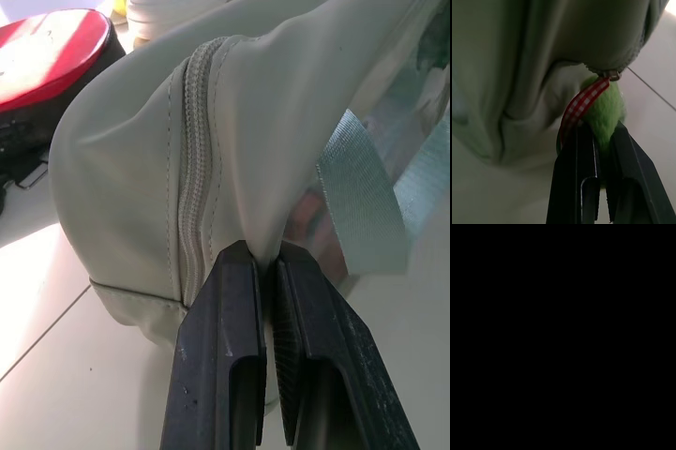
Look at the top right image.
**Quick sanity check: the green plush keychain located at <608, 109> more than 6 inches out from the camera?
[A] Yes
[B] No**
[B]

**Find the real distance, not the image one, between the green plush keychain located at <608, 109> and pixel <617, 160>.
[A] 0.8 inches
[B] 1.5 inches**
[A]

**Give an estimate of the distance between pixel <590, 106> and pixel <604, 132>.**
0.5 inches

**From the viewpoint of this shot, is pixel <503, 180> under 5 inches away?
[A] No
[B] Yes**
[B]

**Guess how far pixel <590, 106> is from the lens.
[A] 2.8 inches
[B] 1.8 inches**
[A]

